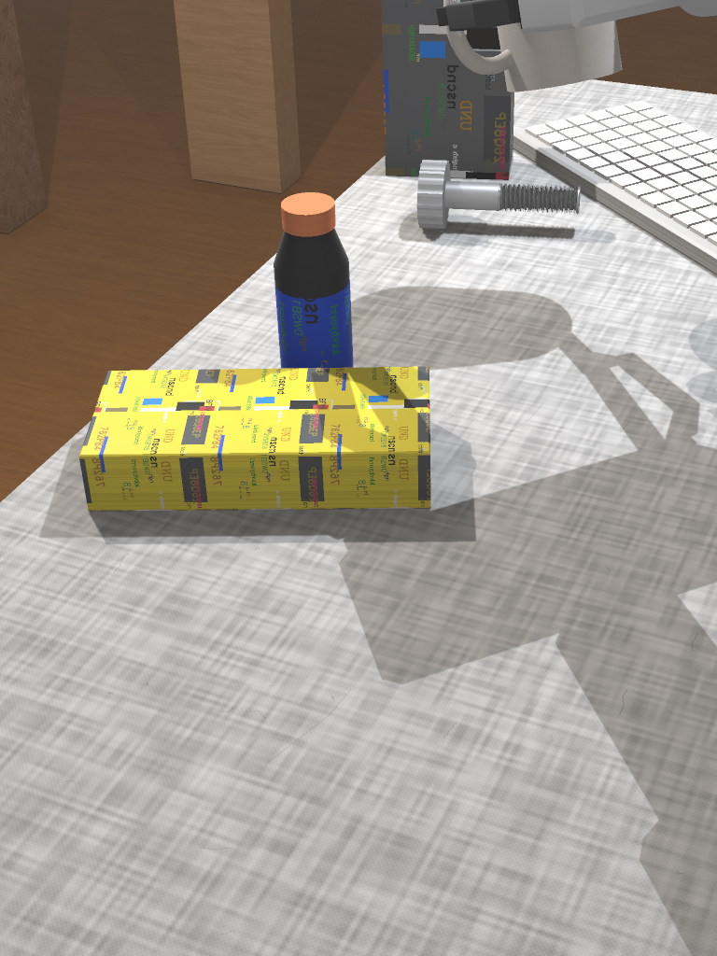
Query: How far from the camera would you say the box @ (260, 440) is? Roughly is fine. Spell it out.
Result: Seventy-eight centimetres.
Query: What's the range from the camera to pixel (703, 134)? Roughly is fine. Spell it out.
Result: One hundred fifteen centimetres.
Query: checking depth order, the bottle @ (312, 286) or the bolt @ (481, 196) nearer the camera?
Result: The bottle.
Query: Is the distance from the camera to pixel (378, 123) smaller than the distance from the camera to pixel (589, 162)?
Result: No.
